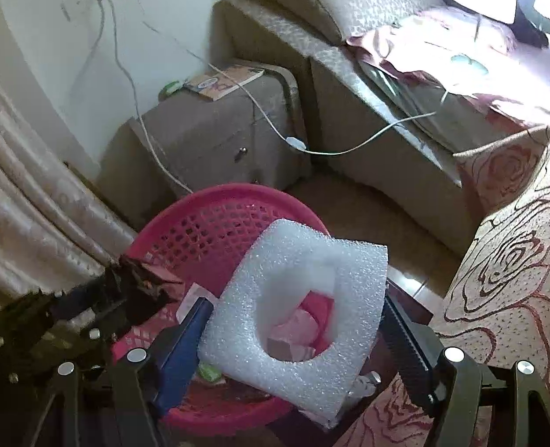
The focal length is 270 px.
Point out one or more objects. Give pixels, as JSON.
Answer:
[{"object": "white foam block", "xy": [299, 314]}]

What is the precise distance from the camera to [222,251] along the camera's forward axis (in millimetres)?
291

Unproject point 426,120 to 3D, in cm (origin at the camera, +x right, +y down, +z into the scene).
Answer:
(35.8, -25.2, 54.4)

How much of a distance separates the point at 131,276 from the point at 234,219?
123mm

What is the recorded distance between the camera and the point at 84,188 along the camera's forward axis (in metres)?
0.578

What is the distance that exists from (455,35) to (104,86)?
115.6 centimetres

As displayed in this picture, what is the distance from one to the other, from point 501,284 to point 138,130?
85.0cm

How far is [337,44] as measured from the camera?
64.5 centimetres

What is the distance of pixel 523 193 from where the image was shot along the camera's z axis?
0.533 ft

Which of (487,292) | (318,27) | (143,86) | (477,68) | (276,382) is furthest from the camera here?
(143,86)

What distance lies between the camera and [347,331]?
0.091 metres

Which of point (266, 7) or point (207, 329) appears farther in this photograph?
point (266, 7)

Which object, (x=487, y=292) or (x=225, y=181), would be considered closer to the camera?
(x=487, y=292)

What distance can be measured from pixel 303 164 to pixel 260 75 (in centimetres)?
34.7

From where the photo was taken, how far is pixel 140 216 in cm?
102.1

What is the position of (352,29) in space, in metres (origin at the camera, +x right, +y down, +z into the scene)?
(0.209, -0.566, 0.613)

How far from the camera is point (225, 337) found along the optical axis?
9.3 centimetres

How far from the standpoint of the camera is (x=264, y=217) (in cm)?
24.5
